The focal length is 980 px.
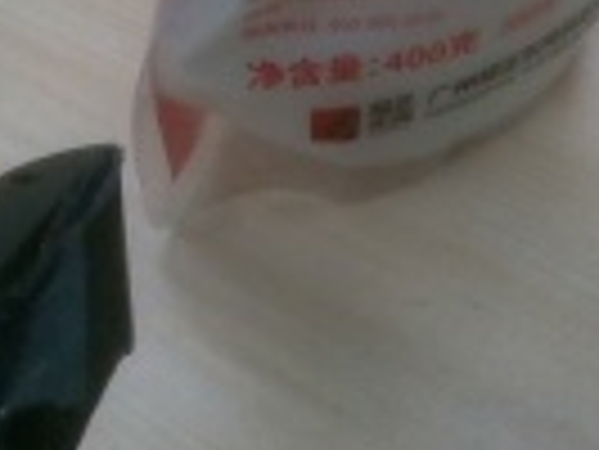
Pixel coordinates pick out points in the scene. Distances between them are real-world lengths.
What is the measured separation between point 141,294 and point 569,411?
0.239 ft

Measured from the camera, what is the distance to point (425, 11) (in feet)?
0.46

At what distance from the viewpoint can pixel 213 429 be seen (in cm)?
15.4

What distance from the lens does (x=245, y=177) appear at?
0.593 ft

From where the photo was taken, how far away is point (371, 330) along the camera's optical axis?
0.16 m

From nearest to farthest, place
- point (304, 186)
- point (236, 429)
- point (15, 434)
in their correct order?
1. point (15, 434)
2. point (236, 429)
3. point (304, 186)

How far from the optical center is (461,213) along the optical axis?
17.6 cm

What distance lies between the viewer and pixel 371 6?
0.449ft

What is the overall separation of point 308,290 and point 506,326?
3.4cm

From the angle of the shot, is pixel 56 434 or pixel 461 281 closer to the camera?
pixel 56 434

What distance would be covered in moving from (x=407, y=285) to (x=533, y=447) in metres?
0.03

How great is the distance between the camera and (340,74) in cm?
14.6

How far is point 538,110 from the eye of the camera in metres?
0.19

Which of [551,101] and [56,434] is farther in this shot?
[551,101]

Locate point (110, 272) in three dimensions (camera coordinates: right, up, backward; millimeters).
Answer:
(-18, -4, -95)

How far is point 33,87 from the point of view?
7.83 inches

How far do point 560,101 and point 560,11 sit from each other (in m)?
0.03

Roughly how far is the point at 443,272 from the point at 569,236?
2.4 centimetres

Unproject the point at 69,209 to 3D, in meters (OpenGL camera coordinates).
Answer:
(-0.020, 0.002, -0.088)

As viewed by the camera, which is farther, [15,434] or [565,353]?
[565,353]

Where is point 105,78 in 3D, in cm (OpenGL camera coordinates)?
(-3.9, 3.0, -20.0)

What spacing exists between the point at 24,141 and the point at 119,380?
56 millimetres

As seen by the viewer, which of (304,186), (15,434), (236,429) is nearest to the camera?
(15,434)
